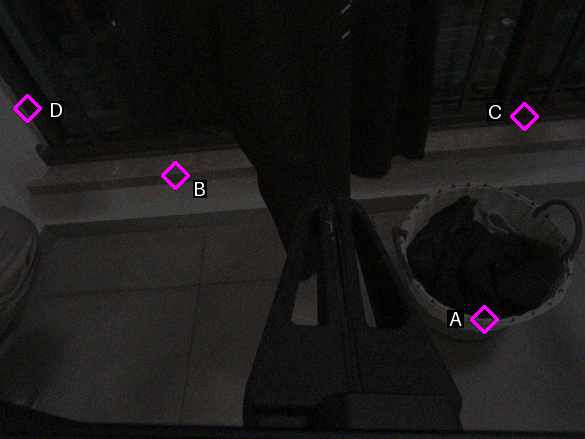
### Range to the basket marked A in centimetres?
Around 79.0 cm.

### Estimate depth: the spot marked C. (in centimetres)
It's 120.2 cm away.

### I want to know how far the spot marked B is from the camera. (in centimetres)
I'd say 122.4 cm.

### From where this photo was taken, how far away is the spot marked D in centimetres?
The camera is 115.8 cm from the spot marked D.

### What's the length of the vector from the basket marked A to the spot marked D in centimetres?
Straight line: 133.0 cm.

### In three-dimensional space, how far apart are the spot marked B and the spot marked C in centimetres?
Roughly 109.0 cm in a straight line.

